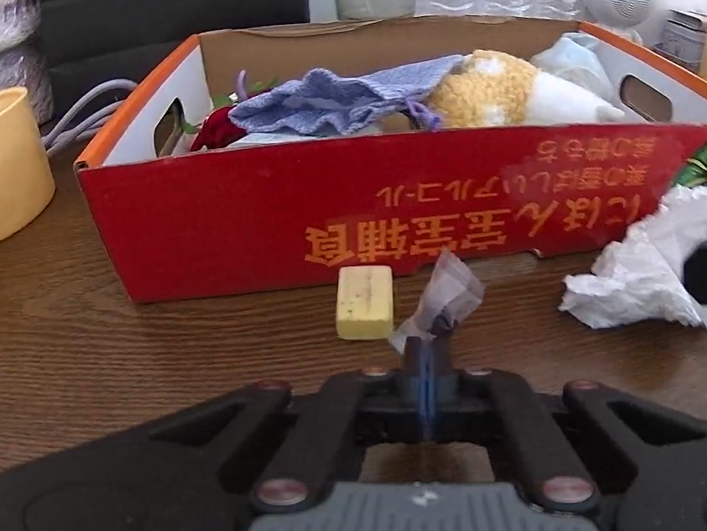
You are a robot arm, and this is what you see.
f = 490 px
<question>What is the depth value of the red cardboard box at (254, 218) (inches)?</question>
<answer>about 7.0 inches</answer>
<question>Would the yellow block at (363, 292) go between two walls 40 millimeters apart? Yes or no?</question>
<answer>yes</answer>
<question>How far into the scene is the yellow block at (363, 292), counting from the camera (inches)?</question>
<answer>about 7.5 inches</answer>
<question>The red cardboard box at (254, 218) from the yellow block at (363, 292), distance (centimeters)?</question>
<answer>about 5.1 centimeters</answer>
